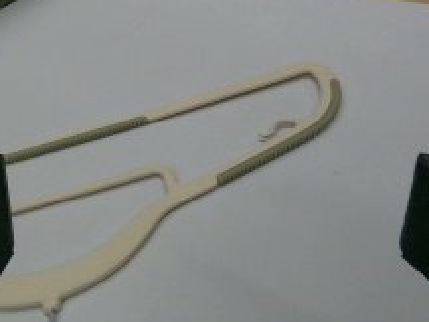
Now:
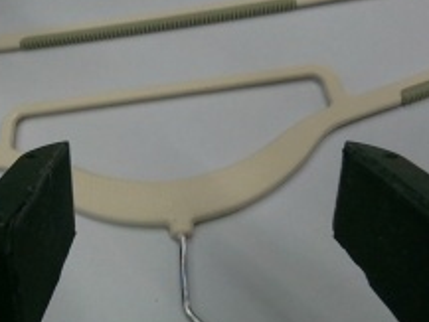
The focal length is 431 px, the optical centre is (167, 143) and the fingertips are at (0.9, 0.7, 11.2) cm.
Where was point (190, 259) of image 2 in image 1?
out of view
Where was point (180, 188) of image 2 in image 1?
[52, 273]
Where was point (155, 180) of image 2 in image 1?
[34, 271]
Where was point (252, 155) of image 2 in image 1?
[108, 240]
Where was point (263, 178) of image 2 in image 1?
[115, 256]
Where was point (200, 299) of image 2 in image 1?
out of view
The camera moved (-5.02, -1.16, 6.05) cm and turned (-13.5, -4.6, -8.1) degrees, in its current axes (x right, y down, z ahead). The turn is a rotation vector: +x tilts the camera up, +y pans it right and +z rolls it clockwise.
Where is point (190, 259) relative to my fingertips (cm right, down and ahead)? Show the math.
Same point in image 1: out of view, so can't triangulate
Depth ≈ 15.4 cm
Right of the camera = (x - centre x) × depth / focal length = (190 - 167) × 15.4 / 431 = 0.8 cm
Down from the camera = (y - centre y) × depth / focal length = (259 - 143) × 15.4 / 431 = 4.1 cm
Offset = (right, down, depth) - fingertips = (0.8, 4.1, 15.4) - (0.9, 0.7, 11.2) = (-0.1, 3.4, 4.2) cm
Between the fingers? no
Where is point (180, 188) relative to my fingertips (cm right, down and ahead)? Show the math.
Same point in image 1: (52, 273)
Lens distortion: small
Corrected for the turn = (52, 273) rotated by (13.5, 4.6, 8.1) degrees = (83, 153)
Shift in x = 83 - 180 = -97 px
Pixels from centre = 83 - 167 = -84 px
Depth = (focal length × move right - pixels from centre × move ahead) / shift = (431 × (-5.02) - (-84) × 6.05) / (-97) = (-2163.62 - (-508.2)) / (-97) = -1655.42 / (-97) = 17.1 cm
Right of the camera = (x - centre x) × depth / focal length = (180 - 167) × 17.1 / 431 = 0.5 cm
Down from the camera = (y - centre y) × depth / focal length = (188 - 143) × 17.1 / 431 = 1.8 cm
Offset = (right, down, depth) - fingertips = (0.5, 1.8, 17.1) - (0.9, 0.7, 11.2) = (-0.4, 1.1, 5.9) cm
Between the fingers? no
